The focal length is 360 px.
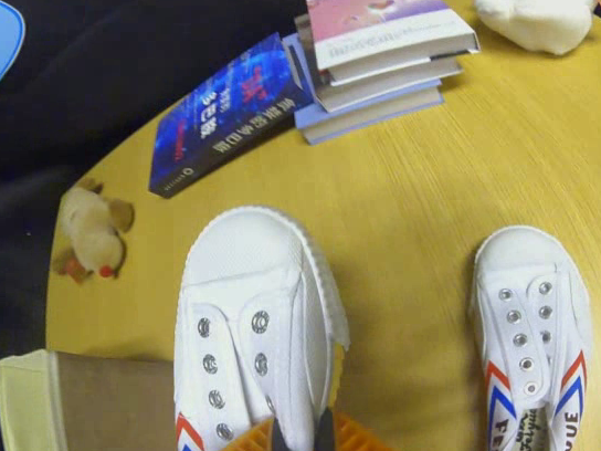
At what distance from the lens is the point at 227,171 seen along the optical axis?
0.465 m

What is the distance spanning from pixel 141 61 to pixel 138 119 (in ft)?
0.556

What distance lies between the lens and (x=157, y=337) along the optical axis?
1.333ft

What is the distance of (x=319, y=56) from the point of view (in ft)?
1.122

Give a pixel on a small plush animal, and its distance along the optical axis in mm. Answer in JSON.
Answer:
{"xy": [93, 234], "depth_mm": 491}

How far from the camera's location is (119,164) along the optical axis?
0.649m

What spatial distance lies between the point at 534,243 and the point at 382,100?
23.0 cm

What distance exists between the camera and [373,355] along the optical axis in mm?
277

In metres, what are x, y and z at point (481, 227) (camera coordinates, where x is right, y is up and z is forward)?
(0.153, 0.003, 0.283)

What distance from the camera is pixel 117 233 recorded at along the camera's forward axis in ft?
1.744

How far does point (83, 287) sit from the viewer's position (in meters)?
0.543

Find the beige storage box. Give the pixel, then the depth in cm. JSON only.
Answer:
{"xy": [76, 428], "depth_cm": 21.6}

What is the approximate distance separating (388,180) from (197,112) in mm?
302

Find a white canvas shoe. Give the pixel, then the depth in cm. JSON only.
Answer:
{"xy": [250, 301], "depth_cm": 14.1}

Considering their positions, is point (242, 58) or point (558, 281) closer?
point (558, 281)

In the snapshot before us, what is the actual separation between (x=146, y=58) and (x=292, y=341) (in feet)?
2.197

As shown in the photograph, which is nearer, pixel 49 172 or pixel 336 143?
pixel 336 143

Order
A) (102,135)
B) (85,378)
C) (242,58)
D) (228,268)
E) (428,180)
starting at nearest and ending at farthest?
(228,268) → (85,378) → (428,180) → (242,58) → (102,135)

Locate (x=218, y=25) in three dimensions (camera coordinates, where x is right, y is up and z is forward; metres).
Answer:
(-0.146, 0.419, 0.548)

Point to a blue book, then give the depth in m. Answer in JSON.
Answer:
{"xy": [225, 113], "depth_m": 0.429}

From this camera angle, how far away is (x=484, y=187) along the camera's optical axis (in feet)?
0.974

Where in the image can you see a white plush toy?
[535, 8]
